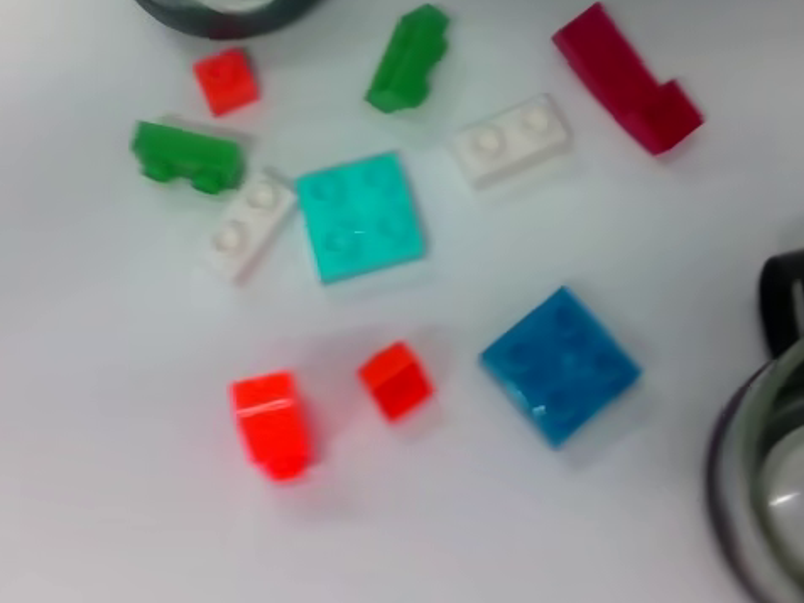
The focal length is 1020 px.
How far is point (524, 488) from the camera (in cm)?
27.5
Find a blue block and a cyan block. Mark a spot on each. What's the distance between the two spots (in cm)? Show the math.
Blue block: pixel (559, 362), depth ≈ 27.8 cm
Cyan block: pixel (358, 217), depth ≈ 29.9 cm
Offset across the image ≈ 6.7 cm
Depth offset = 29.9 - 27.8 = 2.1 cm
Distance = √(offset across the image² + depth offset²) = √(6.7² + 2.1²) = 7.0 cm
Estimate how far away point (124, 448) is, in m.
0.285
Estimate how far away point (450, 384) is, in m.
0.286
